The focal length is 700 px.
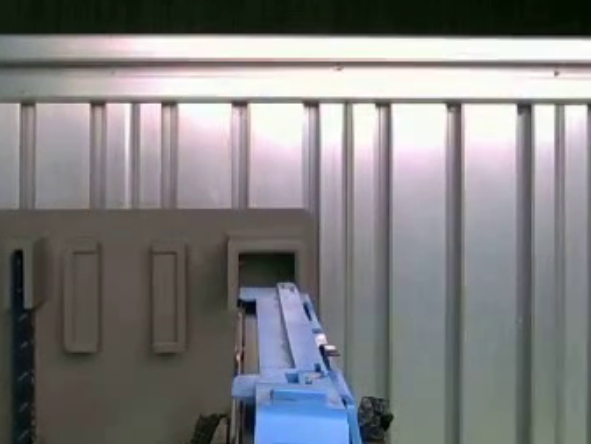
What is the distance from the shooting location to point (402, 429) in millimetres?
405

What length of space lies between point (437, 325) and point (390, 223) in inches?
2.47

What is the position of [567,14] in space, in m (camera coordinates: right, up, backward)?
(0.477, 0.364, -1.220)

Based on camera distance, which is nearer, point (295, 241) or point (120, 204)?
point (295, 241)

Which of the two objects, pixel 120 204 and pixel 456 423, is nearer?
pixel 120 204

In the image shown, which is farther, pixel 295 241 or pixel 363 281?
pixel 363 281

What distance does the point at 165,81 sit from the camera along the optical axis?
0.376 metres

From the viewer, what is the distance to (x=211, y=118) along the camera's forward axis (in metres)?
0.381

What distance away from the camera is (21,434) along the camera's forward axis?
36.6 centimetres

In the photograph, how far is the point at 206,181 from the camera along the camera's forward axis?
384 mm

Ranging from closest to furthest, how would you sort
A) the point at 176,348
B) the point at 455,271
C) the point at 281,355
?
the point at 281,355, the point at 176,348, the point at 455,271

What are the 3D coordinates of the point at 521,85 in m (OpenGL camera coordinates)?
(0.126, 0.077, -0.391)

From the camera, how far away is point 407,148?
0.391m

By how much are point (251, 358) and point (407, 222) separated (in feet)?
0.722

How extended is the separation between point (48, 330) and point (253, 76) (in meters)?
0.179

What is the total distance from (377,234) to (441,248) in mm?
36

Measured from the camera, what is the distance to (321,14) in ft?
3.897

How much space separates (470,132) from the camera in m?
0.392

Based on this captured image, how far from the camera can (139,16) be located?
3.832 ft

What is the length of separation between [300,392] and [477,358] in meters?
0.282

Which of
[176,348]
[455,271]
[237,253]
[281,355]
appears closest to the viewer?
[281,355]

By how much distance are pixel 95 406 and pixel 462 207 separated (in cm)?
23.0

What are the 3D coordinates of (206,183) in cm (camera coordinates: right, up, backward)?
(-5.0, 2.2, -38.4)
